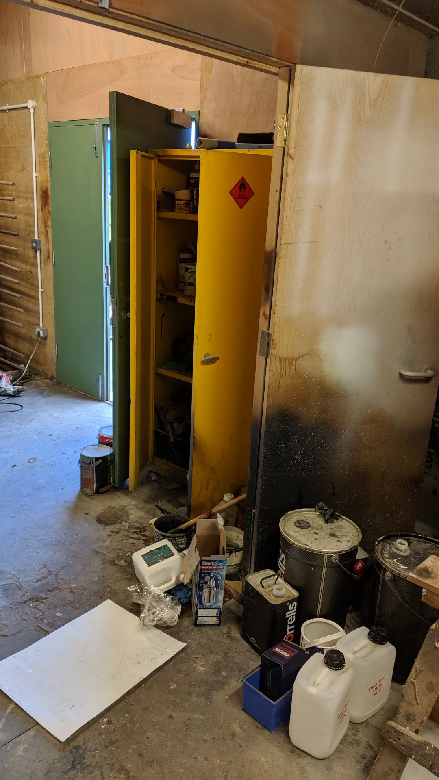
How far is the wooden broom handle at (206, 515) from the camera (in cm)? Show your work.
Opposite edges: (171, 531), (246, 495)
Real size: about 40.6 cm
Apparent size = sqrt((246 - 171)^2 + (531 - 495)^2) = 83 px
Focal length: about 570 px
Distance from the camera = focal length * real size / apparent size = 570 * 40.6 / 83 = 278.8 cm
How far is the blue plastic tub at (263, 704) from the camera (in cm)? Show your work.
Opposite edges: (241, 681), (289, 715)
Real size: about 19.6 cm
Apparent size = sqrt((289 - 241)^2 + (715 - 681)^2) = 59 px
Distance from the camera = focal length * real size / apparent size = 570 * 19.6 / 59 = 189.4 cm
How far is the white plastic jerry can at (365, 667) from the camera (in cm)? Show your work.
Opposite edges: (358, 627), (375, 714)
Real size: about 29.8 cm
Apparent size = sqrt((375 - 358)^2 + (714 - 627)^2) = 89 px
Distance from the camera = focal length * real size / apparent size = 570 * 29.8 / 89 = 190.9 cm
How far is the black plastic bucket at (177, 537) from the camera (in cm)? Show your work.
Opposite edges: (153, 531), (195, 531)
Real size: about 19.5 cm
Apparent size = 195 - 153 = 42 px
Distance from the camera = focal length * real size / apparent size = 570 * 19.5 / 42 = 264.6 cm
